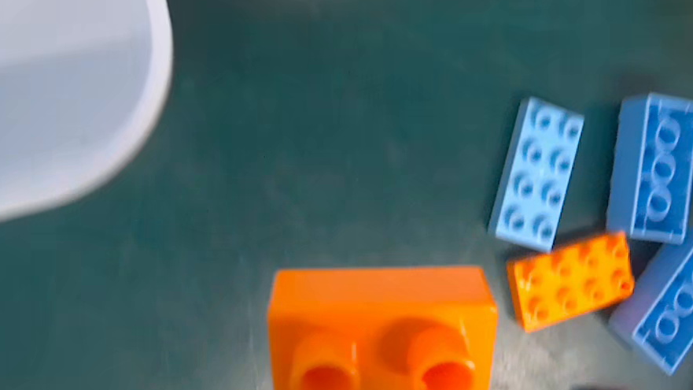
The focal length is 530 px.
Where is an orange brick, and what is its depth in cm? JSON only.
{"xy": [564, 284], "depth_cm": 26.3}
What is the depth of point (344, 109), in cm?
24.6
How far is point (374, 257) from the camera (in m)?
0.251
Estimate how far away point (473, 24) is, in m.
0.258
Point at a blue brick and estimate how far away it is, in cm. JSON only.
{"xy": [684, 284], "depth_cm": 26.7}
